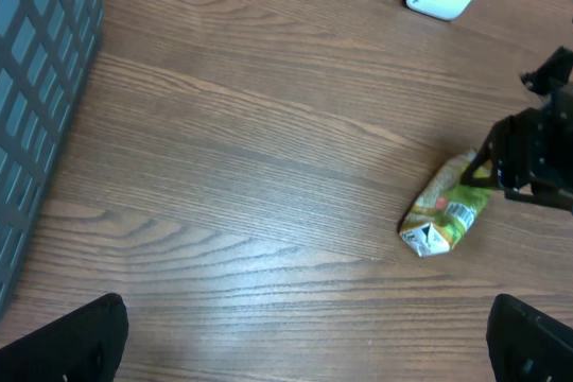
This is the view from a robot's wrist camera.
Prompt: Work out how far left or right the green packet is from the claw. Round it.
Response: Right: 6 inches.

Prompt: Estimate depth: the green packet. Round it.
Response: Roughly 15 inches.

